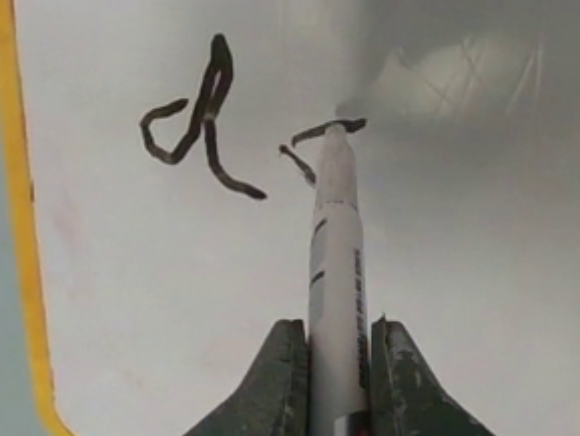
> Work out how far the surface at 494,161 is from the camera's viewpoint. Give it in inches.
7.7 in
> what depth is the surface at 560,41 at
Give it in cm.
17.9 cm
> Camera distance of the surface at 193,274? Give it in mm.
229 mm
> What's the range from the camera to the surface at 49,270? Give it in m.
0.235 m
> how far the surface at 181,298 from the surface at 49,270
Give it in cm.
3.6 cm
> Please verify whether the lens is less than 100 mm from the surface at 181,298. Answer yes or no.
no
